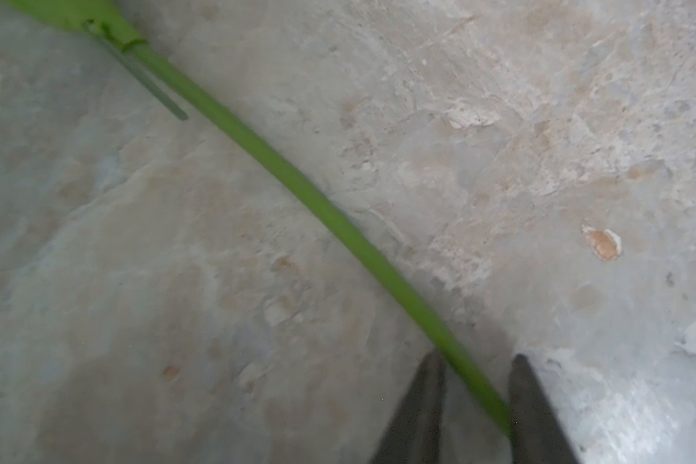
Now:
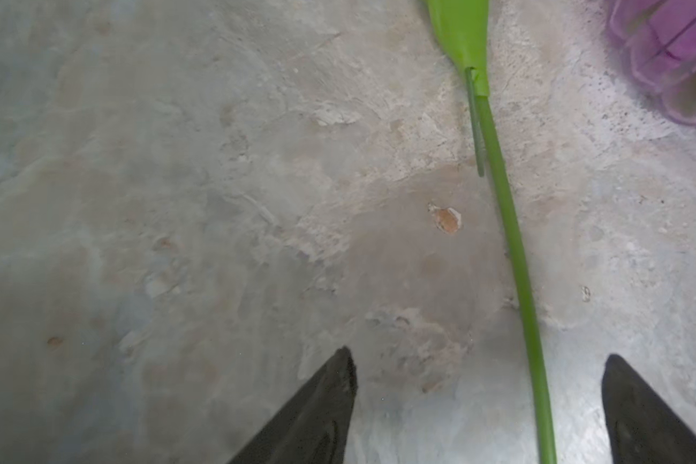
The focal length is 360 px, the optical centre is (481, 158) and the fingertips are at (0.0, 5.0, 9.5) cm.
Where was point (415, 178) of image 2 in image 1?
[566, 192]
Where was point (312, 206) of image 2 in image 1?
[446, 224]
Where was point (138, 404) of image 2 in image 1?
[262, 447]
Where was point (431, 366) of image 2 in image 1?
[589, 420]
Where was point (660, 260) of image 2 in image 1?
out of view
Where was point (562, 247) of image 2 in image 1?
out of view
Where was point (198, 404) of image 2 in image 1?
[327, 450]
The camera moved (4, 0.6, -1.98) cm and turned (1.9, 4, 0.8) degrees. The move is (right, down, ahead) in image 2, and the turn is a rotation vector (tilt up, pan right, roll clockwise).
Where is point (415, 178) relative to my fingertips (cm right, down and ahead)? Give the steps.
Match in image 1: (566, 192)
Lens distortion: small
With the camera's turn undone = (566, 192) rotated by (-1.9, -4, -0.8) degrees = (541, 203)
Disparity in x = 541 − 415 = 126 px
Pixels from centre = 541 − 481 = 60 px
Depth = (focal length × move right − pixels from centre × move ahead) ÷ disparity = (360 × 4 − 60 × (-1.98)) ÷ 126 = (1440 − (-118.8)) ÷ 126 = 1558.8 ÷ 126 = 12.4 cm
Right of the camera = (x − centre x) × depth ÷ focal length = (415 − 481) × 12.4 ÷ 360 = -2.3 cm
Down from the camera = (y − centre y) × depth ÷ focal length = (178 − 158) × 12.4 ÷ 360 = 0.7 cm
Offset = (right, down, depth) − fingertips = (-2.3, 0.7, 12.4) − (0.0, 5.0, 9.5) = (-2.3, -4.3, 2.9) cm
Between the fingers? no
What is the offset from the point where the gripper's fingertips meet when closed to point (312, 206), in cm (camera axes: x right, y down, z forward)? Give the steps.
Match in image 1: (446, 224)
Lens distortion: small
With the camera's turn undone = (446, 224) rotated by (-1.9, -4, -0.8) degrees = (421, 238)
Disparity in x = 421 − 312 = 109 px
Pixels from centre = 421 − 481 = -60 px
Depth = (focal length × move right − pixels from centre × move ahead) ÷ disparity = (360 × 4 − (-60) × (-1.98)) ÷ 109 = (1440 − 118.8) ÷ 109 = 1321.2 ÷ 109 = 12.1 cm
Right of the camera = (x − centre x) × depth ÷ focal length = (312 − 481) × 12.1 ÷ 360 = -5.7 cm
Down from the camera = (y − centre y) × depth ÷ focal length = (206 − 158) × 12.1 ÷ 360 = 1.6 cm
Offset = (right, down, depth) − fingertips = (-5.7, 1.6, 12.1) − (0.0, 5.0, 9.5) = (-5.7, -3.4, 2.6) cm
Between the fingers? no
